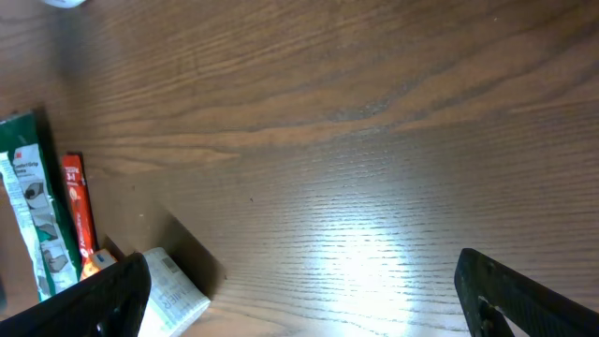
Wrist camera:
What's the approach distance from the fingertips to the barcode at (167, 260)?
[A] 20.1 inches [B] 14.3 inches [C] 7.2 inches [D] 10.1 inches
C
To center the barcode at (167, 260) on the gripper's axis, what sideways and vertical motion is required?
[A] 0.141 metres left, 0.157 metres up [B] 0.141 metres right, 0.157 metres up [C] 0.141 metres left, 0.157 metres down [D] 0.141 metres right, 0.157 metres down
C
